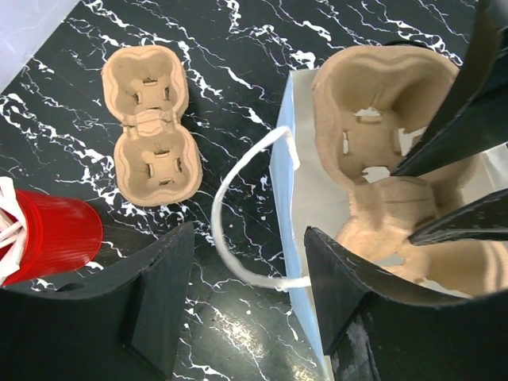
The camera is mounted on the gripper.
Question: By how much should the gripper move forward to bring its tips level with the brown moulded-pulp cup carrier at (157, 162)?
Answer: That'd be 9.3in.

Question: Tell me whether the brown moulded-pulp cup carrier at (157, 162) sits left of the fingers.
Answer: Yes

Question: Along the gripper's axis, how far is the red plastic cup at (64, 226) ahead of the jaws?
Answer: 4.8in more.

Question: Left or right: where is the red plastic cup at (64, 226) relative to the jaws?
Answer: Left, no doubt.

